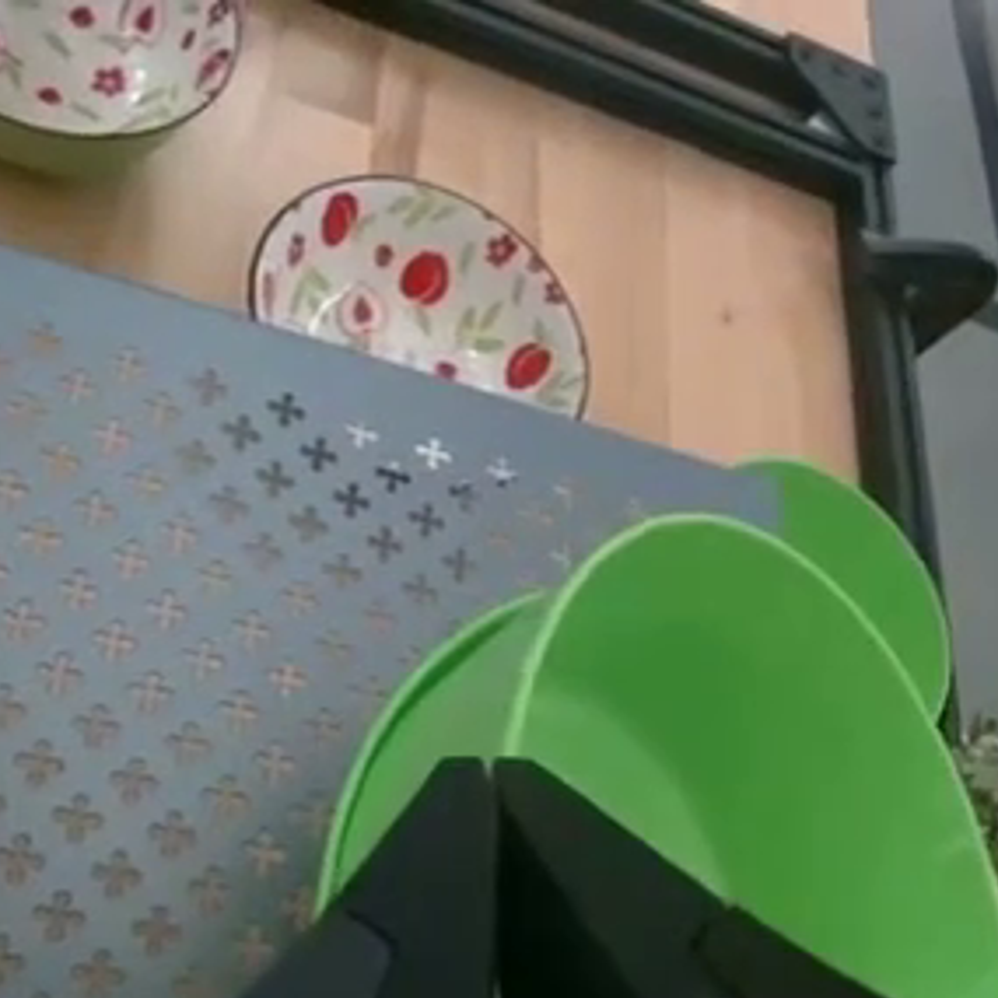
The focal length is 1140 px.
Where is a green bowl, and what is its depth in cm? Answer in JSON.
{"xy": [695, 681], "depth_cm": 16.8}
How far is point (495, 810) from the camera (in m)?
0.09
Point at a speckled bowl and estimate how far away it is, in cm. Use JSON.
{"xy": [71, 82], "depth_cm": 42.7}
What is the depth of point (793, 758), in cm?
17.0
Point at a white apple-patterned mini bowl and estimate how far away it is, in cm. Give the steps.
Pixel: (390, 274)
Opposite edges: (266, 228), (581, 326)
Apparent size = √((581 − 266)² + (326 − 228)²) = 330 px
Real size ≈ 11.7 cm
Distance = focal length × real size ÷ apparent size = 1140 × 11.7 ÷ 330 = 40.4 cm
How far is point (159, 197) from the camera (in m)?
0.43
